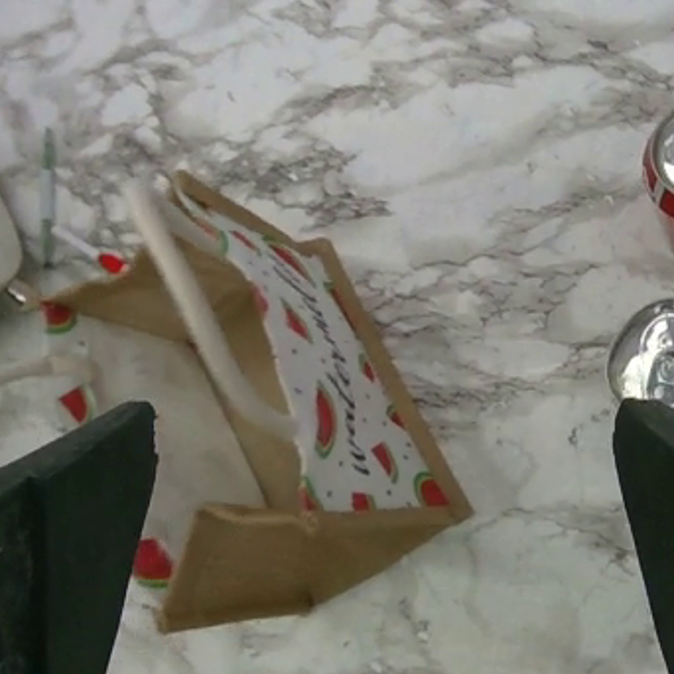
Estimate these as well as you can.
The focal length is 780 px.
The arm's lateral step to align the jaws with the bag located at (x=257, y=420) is 0.062 m to the left.
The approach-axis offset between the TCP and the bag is 0.098 m.
